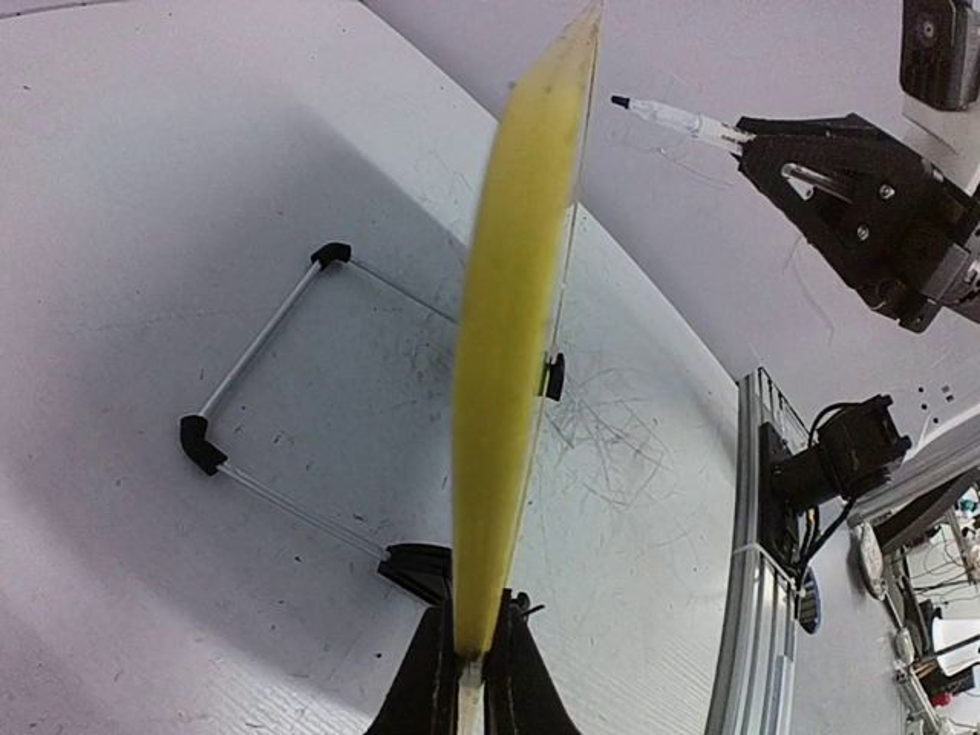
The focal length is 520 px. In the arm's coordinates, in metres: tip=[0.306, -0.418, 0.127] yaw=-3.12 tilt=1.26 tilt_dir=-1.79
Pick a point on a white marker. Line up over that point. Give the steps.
White marker: at (709, 130)
Where the gripper would land: (288, 666)
Error right in the image ≈ 0.052 m
Error up in the image ≈ 0.157 m
Image right, in the arm's axes = (cos(yaw), sin(yaw)) = (cos(-3.12), sin(-3.12)) = (-1.000, -0.022)
Image up, in the arm's axes = (-sin(yaw), cos(yaw)) = (0.022, -1.000)
Move = error right × image right + error up × image up = 0.052 × (-1.000, -0.022) + 0.157 × (0.022, -1.000) = (-0.049, -0.158) m
Target = tip + move = (0.306, -0.418) + (-0.049, -0.158) = (0.257, -0.576) m
Length of the move = √((-0.049)² + (-0.158)²) = 0.165 m
Already lined up (within 0.02 m)? 0.165 ≥ 0.02, so no
